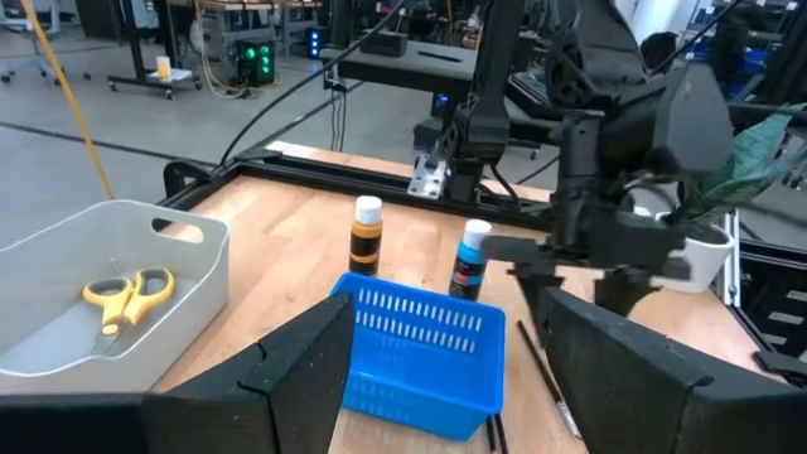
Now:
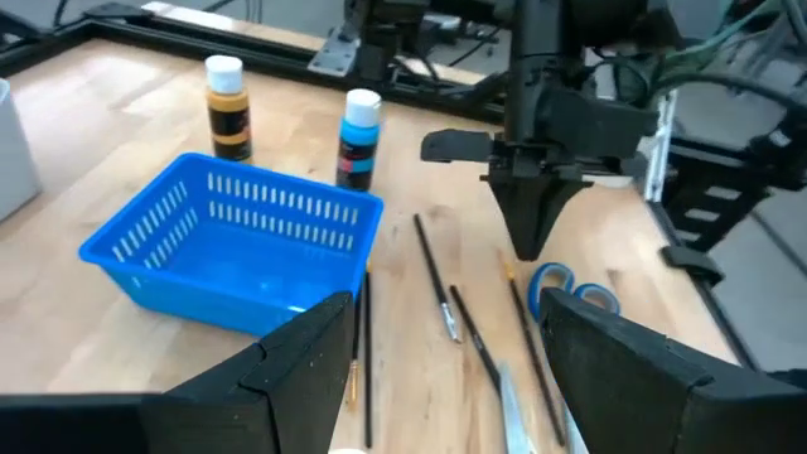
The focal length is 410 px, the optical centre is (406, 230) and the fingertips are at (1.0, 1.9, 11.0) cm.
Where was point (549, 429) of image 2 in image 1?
out of view
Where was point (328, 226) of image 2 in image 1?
[455, 332]
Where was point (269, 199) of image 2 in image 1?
[407, 310]
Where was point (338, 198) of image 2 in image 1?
[466, 309]
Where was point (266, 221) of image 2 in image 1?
[405, 328]
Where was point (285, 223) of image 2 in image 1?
[419, 330]
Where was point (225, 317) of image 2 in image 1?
[381, 407]
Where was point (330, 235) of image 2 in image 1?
[456, 339]
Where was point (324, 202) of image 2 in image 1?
[453, 312]
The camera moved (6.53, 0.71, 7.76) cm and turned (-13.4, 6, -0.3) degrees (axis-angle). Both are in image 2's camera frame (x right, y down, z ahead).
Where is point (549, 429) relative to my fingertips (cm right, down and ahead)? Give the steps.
Match in image 1: out of view, so can't triangulate
Estimated depth ≈ 26.0 cm
Right of the camera = (x - centre x) * depth / focal length = (549 - 406) * 26.0 / 410 = 9.1 cm
Down from the camera = (y - centre y) * depth / focal length = (429 - 230) * 26.0 / 410 = 12.6 cm
Offset = (right, down, depth) - fingertips = (9.1, 12.6, 26.0) - (1.0, 1.9, 11.0) = (8.1, 10.7, 15.0) cm
If I closed now, would that point be between the fingertips? no
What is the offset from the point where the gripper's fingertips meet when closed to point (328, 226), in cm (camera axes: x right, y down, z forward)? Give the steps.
Match in image 1: (455, 332)
Lens distortion: small
Corrected for the turn = (455, 332) rotated by (13.4, -6, 0.3) degrees = (411, 234)
Parallax in x = 411 - 328 = 83 px
Pixels from centre = 411 - 406 = 5 px
Depth = (focal length * move right - pixels from centre * move ahead) / parallax = (410 * 6.53 - 5 * 7.76) / 83 = (2677.3 - 38.8) / 83 = 2638.5 / 83 = 31.8 cm
Right of the camera = (x - centre x) * depth / focal length = (328 - 406) * 31.8 / 410 = -6.0 cm
Down from the camera = (y - centre y) * depth / focal length = (226 - 230) * 31.8 / 410 = -0.3 cm
Offset = (right, down, depth) - fingertips = (-6.0, -0.3, 31.8) - (1.0, 1.9, 11.0) = (-7.0, -2.2, 20.8) cm
If I closed now, would that point be between the fingertips? no
